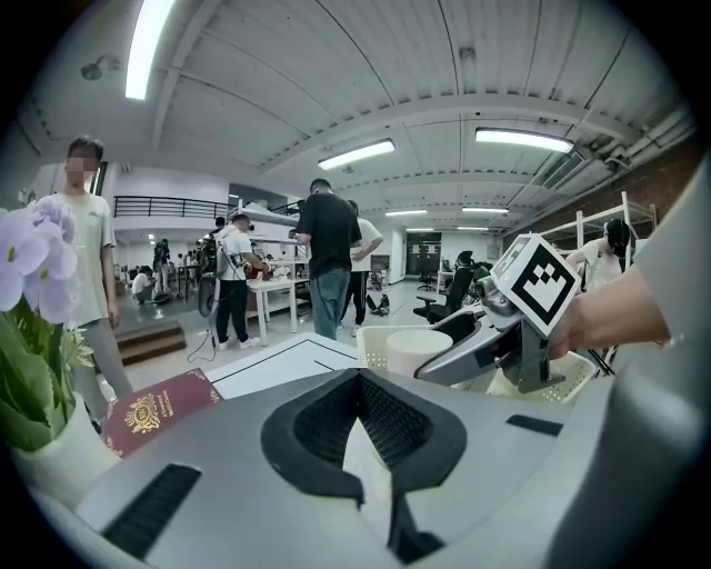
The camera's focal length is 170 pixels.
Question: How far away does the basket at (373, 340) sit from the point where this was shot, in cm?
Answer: 30.4

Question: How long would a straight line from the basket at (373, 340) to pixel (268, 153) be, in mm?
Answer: 3406

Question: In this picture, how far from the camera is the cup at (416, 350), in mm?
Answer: 166

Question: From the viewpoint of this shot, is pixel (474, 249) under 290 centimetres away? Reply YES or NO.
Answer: NO

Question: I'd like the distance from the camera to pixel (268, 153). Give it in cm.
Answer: 222.3

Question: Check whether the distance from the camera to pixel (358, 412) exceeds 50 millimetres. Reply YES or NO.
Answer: YES

